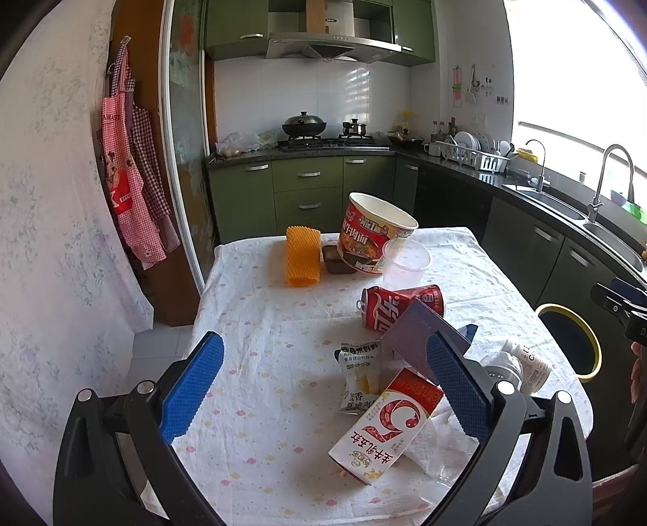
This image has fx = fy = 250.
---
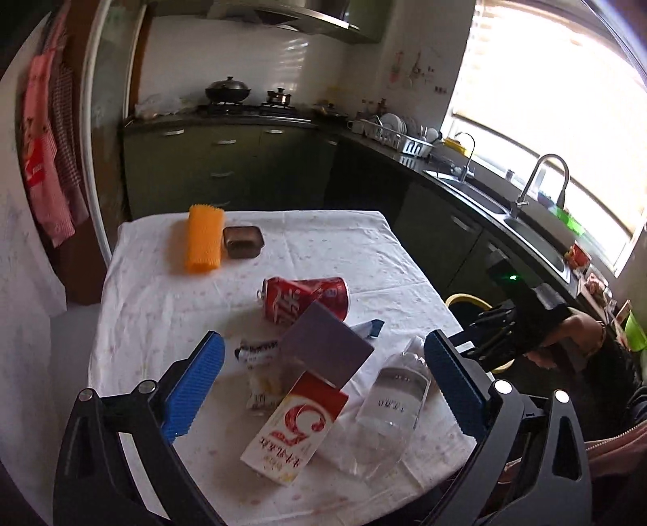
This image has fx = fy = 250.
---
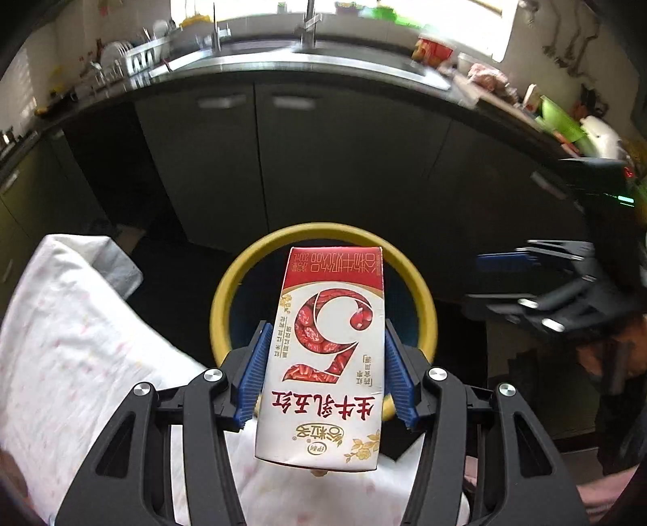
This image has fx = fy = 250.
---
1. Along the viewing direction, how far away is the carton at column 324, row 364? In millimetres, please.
97 mm
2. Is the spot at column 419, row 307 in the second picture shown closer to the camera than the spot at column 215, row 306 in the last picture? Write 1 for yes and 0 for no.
0
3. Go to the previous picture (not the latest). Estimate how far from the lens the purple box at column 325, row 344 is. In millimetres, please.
222 mm
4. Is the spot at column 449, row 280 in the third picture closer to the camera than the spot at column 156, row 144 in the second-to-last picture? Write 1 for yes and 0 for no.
1
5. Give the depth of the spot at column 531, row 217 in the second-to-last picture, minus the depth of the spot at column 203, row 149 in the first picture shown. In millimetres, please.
-386 mm
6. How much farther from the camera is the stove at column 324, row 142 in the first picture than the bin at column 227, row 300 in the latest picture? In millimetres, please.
1367 mm
